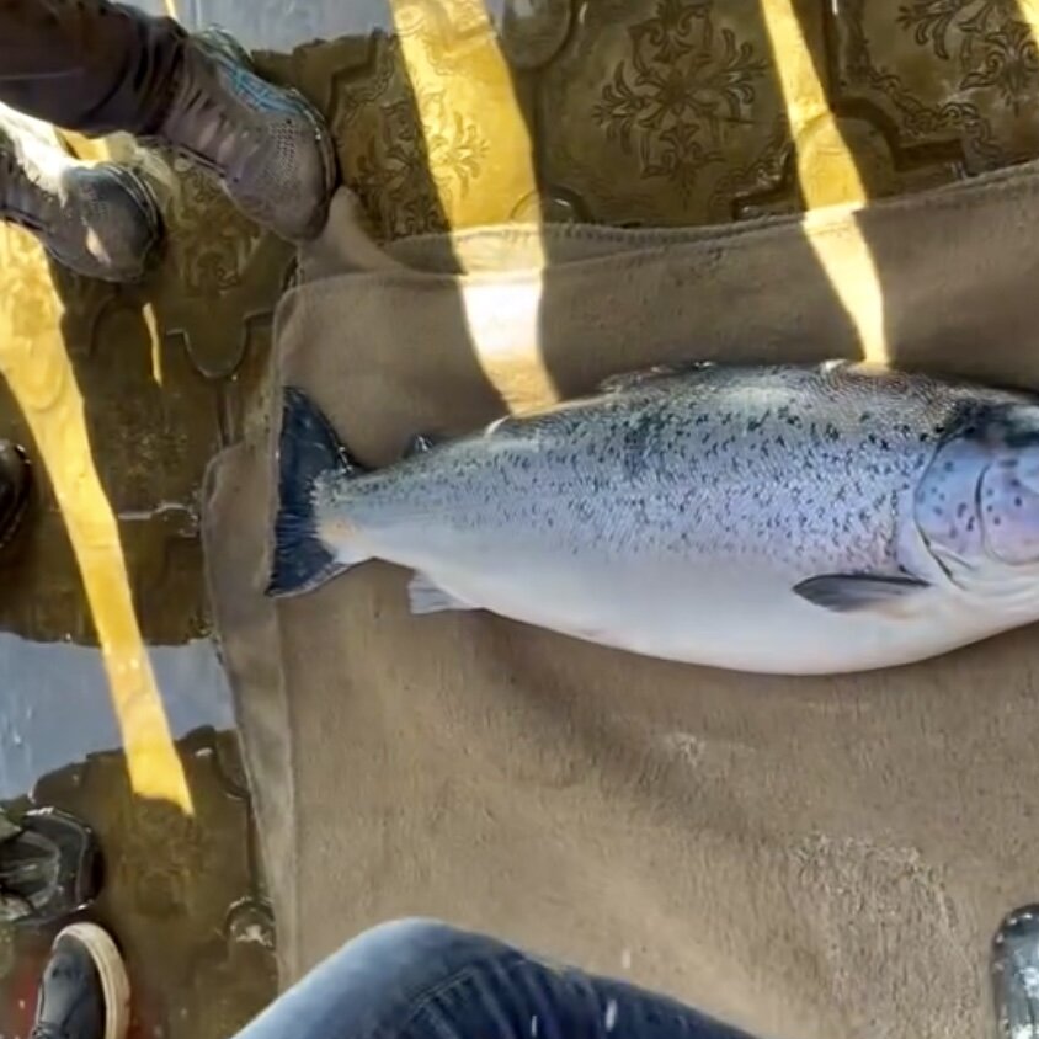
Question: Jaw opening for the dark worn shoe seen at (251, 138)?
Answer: roughly 11 centimeters

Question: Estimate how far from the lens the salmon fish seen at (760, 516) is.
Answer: roughly 199 centimeters

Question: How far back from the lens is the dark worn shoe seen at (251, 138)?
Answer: roughly 234 centimeters

